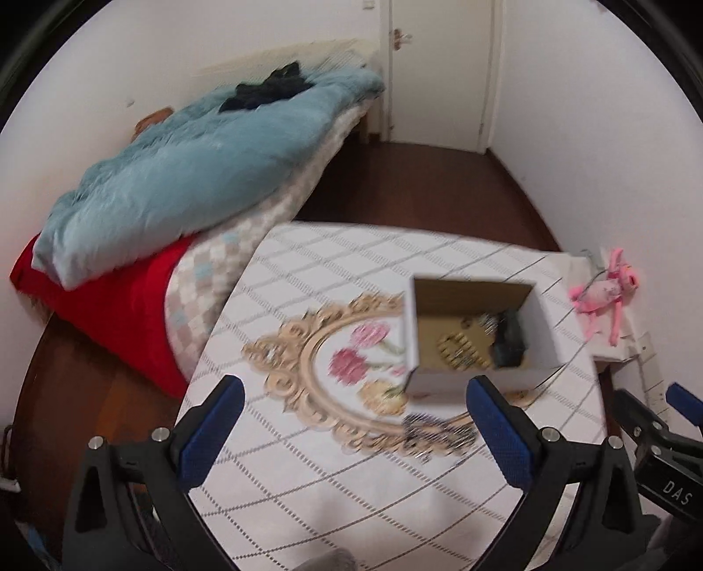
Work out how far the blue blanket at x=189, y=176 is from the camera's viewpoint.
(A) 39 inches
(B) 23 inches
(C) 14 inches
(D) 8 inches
C

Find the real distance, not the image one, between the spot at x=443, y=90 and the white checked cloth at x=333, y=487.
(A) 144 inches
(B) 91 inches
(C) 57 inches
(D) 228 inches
B

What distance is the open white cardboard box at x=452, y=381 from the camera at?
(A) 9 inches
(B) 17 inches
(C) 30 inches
A

